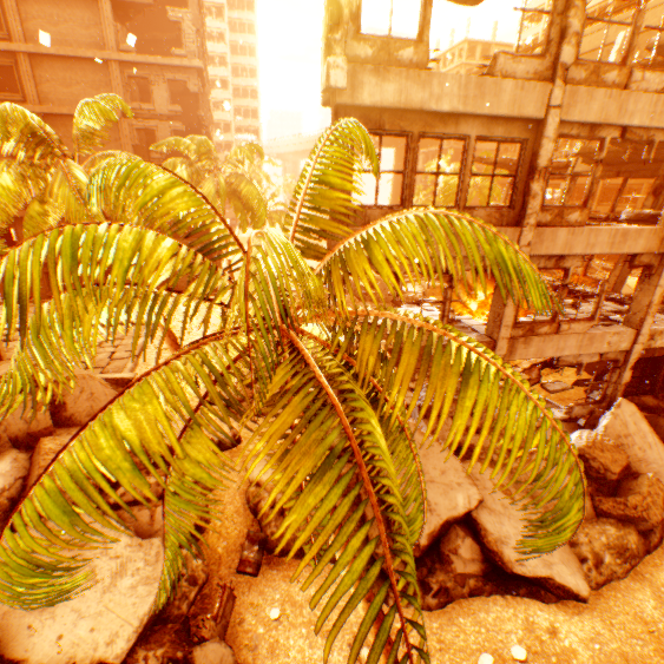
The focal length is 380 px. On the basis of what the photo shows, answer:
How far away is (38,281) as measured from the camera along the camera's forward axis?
8.73 feet

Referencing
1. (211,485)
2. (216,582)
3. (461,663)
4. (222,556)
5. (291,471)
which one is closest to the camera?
(291,471)

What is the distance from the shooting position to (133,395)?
2.75m

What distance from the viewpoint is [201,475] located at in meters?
3.63

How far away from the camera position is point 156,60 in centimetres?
2463

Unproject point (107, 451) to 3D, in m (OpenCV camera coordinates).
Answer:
(-1.60, 0.85, 2.61)

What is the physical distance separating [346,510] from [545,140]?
977 cm

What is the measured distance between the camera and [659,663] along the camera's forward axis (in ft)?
22.6

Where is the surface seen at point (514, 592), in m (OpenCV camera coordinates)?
(3.87, 5.54, 7.84)

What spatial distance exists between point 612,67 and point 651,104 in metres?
1.42

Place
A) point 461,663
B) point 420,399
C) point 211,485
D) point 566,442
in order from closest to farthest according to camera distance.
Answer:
1. point 566,442
2. point 211,485
3. point 461,663
4. point 420,399

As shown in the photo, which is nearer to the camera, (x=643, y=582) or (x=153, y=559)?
(x=153, y=559)

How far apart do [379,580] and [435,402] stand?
6.75 meters

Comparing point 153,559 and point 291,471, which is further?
point 153,559

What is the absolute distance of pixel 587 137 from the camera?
9393 millimetres

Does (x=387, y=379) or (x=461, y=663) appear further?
(x=461, y=663)

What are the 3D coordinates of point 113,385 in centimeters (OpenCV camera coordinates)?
(-863, 212, 1460)

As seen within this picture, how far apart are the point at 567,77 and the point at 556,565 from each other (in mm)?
10723

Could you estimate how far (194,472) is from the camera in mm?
3599

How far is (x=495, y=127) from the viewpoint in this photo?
872 cm

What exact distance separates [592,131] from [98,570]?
579 inches

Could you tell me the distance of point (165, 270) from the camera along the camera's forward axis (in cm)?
372

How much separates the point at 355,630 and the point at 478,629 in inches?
94.9
